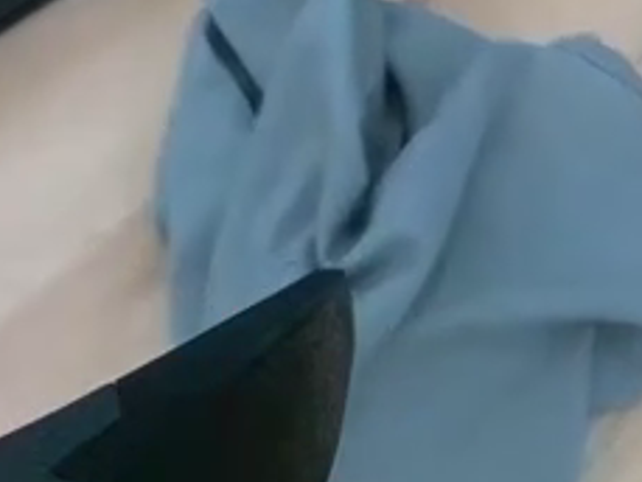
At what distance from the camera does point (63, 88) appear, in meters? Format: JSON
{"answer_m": 0.382}

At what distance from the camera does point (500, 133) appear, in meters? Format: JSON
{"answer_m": 0.326}

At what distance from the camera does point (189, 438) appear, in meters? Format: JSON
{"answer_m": 0.074}

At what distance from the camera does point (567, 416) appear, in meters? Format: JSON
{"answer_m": 0.308}

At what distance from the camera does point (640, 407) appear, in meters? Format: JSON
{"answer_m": 0.330}

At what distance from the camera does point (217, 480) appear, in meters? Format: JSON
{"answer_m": 0.079}

